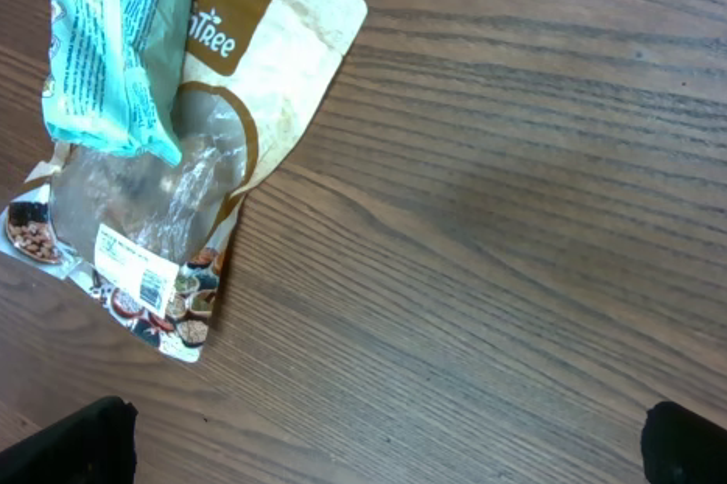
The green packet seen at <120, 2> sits 24.9 cm from the gripper's fingertips.
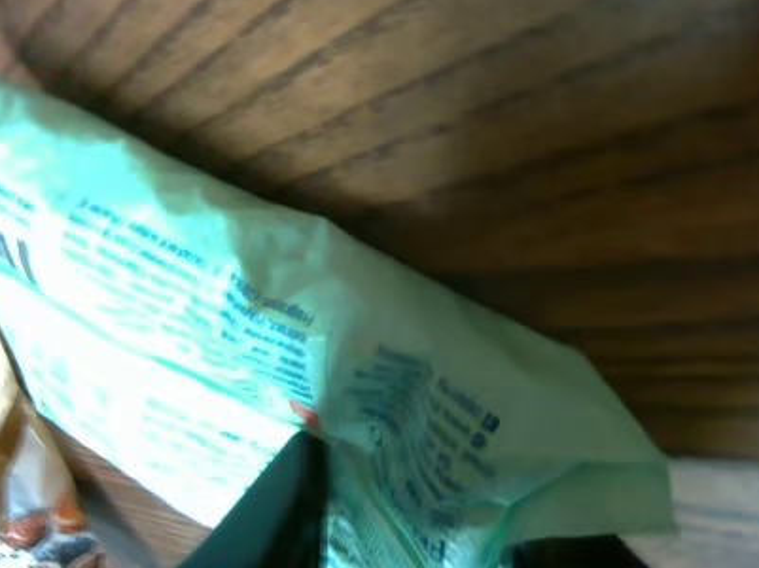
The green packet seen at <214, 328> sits 3.9 cm from the gripper's fingertips.
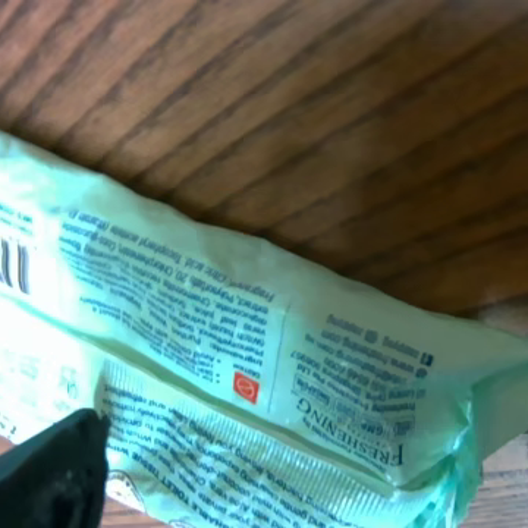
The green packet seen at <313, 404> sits 2.0 cm from the gripper's fingertips.
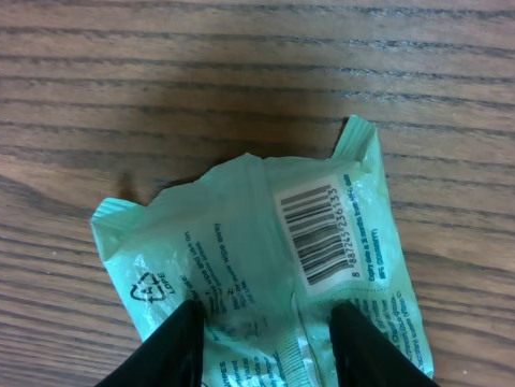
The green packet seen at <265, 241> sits 2.4 cm from the gripper's fingertips.
